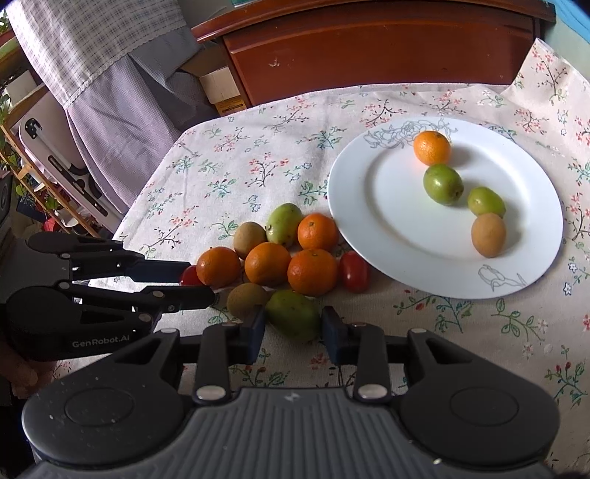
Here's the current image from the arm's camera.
Q1. From this vantage point, how far off is pixel (260, 376)?
1) 15.7 cm
2) 5.1 cm
3) 8.9 cm
4) 2.9 cm
A1. 1

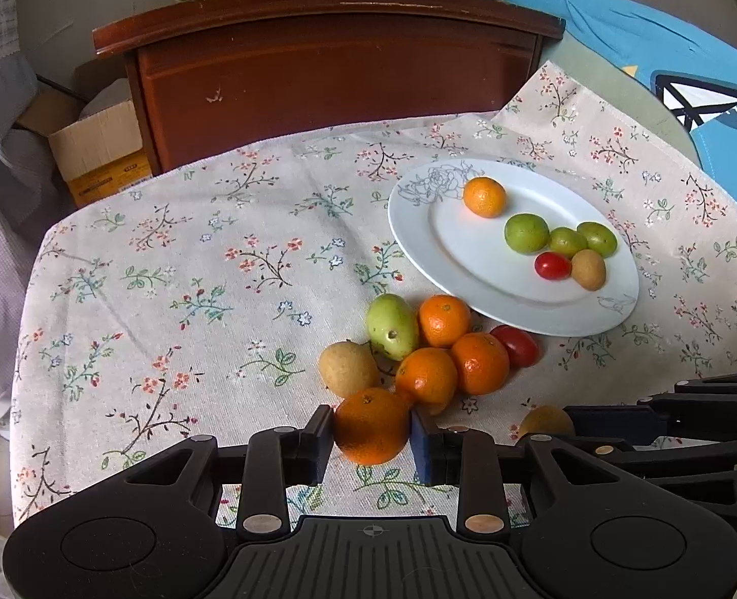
Q2. From this vantage point, how far off is pixel (103, 165)?
1) 22.9 cm
2) 37.0 cm
A2. 2

